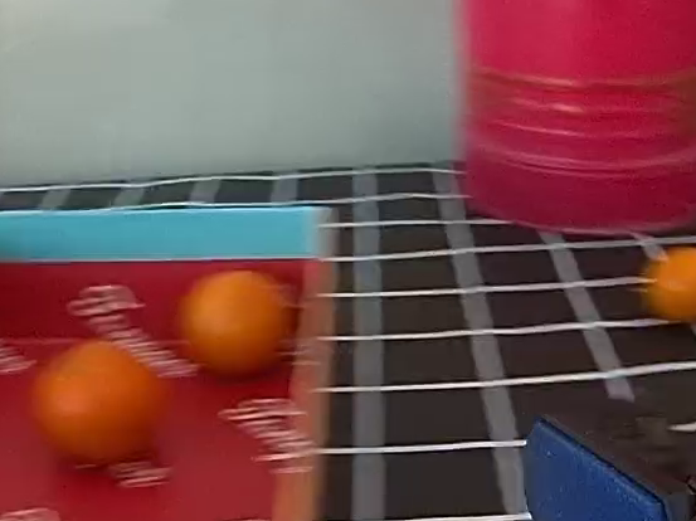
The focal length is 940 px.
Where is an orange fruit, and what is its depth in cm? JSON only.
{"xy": [95, 397], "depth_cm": 29.3}
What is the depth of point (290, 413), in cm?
32.2
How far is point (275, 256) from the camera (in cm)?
35.7
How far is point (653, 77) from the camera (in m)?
0.414
